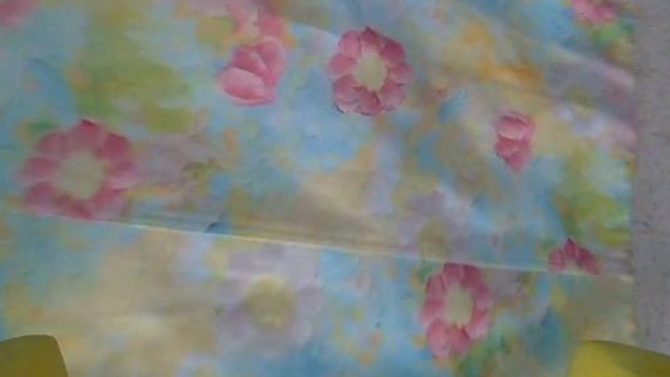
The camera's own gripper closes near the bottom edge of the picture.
teleop check: sideways distance from claw to the fabric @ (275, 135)?
=> 0.02 meters left
Is the fabric still farther away than 0.081 meters along the line the tool tip is pointing?
=> yes
